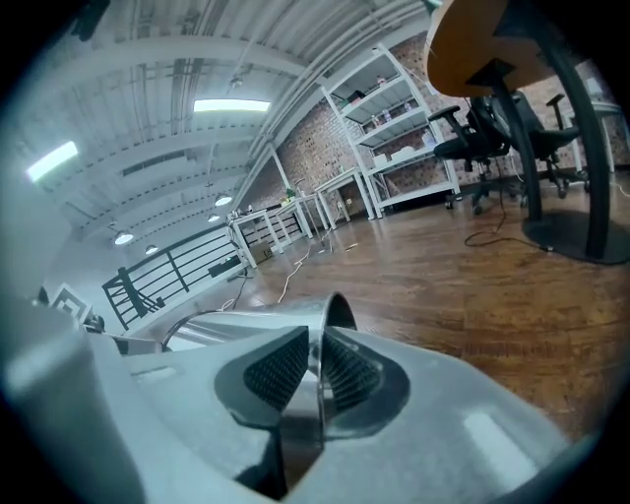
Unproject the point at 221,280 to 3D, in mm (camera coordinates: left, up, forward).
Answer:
(1727, -486, 2400)

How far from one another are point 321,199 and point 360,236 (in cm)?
135.4

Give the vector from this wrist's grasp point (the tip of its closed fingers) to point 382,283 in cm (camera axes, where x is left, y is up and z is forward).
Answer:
(-25.7, -6.2, 43.3)

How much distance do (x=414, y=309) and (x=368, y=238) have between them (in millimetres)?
865

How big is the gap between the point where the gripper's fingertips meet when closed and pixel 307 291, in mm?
630

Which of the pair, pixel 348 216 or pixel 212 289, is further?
pixel 348 216

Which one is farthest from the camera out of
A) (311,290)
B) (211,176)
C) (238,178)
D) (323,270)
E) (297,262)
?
(238,178)

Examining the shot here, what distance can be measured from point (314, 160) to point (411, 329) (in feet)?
10.67

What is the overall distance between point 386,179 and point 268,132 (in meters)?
2.77

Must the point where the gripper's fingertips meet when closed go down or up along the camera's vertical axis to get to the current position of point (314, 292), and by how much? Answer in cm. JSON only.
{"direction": "down", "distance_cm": 13.3}

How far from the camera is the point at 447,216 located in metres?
0.87

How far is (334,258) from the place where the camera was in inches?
41.08

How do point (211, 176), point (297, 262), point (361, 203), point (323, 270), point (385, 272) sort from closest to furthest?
point (385, 272) → point (323, 270) → point (297, 262) → point (361, 203) → point (211, 176)

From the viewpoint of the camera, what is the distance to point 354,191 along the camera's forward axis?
100.96 inches

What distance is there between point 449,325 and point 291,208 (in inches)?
111.52

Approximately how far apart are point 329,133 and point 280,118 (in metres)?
1.14

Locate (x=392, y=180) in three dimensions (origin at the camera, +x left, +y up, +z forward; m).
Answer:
(-1.150, 1.119, 2.015)

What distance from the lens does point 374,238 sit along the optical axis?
43.15 inches

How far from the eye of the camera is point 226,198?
3714mm

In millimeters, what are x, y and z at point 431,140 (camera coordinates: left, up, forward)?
(-1204, 1193, 1107)

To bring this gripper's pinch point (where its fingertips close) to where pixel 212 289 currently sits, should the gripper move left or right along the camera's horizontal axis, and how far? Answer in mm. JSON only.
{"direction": "left", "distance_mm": 1525}

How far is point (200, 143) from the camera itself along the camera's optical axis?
201.5 centimetres

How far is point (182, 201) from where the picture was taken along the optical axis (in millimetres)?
3967

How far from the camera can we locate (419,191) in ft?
4.62

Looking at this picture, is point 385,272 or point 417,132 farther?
point 417,132

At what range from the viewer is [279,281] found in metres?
1.06
